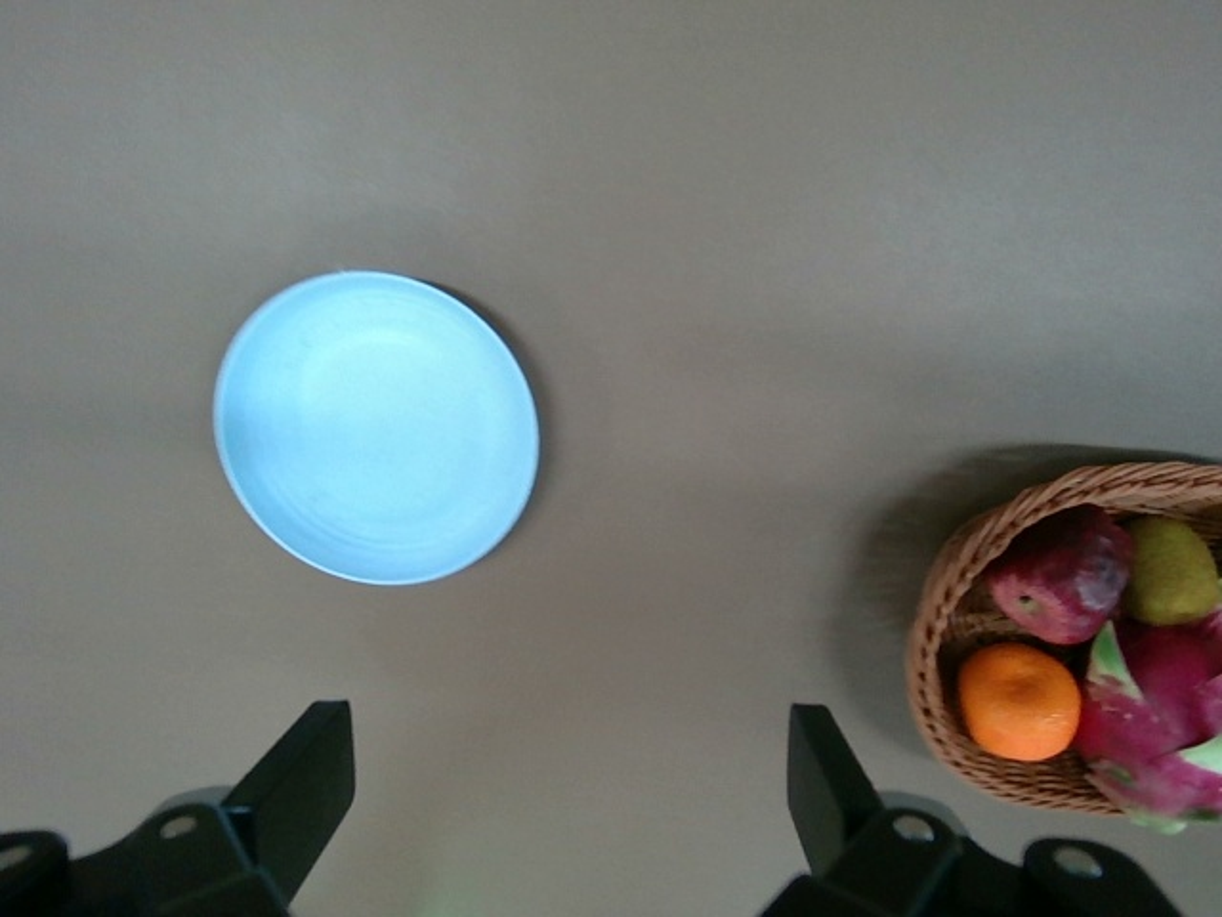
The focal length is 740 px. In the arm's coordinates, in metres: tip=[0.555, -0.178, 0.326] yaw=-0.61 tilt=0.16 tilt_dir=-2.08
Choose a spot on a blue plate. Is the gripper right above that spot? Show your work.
Blue plate: pixel (375, 419)
Spot straight below the gripper: (592, 440)
Gap right in the picture: about -0.140 m
Gap up in the picture: about 0.018 m
Picture right, in the arm's axes = (cos(yaw), sin(yaw)) = (cos(-0.61), sin(-0.61)) = (0.820, -0.573)
Picture up, in the arm's axes = (-sin(yaw), cos(yaw)) = (0.573, 0.820)
Move = gap right * picture right + gap up * picture up = -0.140 * (0.820, -0.573) + 0.018 * (0.573, 0.820) = (-0.104, 0.095) m
Target = tip + move = (0.555, -0.178) + (-0.104, 0.095) = (0.451, -0.083) m
Length of the move = sqrt((-0.104)^2 + 0.095^2) = 0.141 m
Lined up (within 0.02 m)? 0.141 >= 0.02, so no
